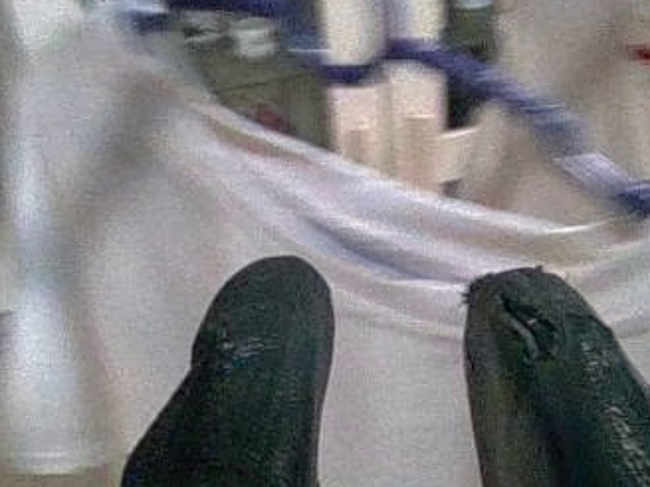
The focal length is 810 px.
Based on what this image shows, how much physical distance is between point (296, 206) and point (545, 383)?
19.0 cm

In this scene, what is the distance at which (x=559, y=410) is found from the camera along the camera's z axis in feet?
0.225

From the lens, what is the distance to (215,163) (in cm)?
27.3

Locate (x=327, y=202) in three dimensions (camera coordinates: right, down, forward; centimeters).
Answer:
(0.1, -1.3, 25.3)

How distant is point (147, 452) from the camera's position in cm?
6.8

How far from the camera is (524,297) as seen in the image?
0.082 m

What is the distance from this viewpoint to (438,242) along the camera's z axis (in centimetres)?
24.4

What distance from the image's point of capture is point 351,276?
250mm

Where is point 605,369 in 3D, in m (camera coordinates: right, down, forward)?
(0.025, 0.011, 0.071)

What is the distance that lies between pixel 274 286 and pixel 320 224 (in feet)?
0.549

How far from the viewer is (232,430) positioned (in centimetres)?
6.8

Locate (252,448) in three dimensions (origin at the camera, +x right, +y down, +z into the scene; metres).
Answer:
(-0.006, 0.017, 0.067)

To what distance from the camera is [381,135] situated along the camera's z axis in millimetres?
911

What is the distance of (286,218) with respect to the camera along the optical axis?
259 millimetres
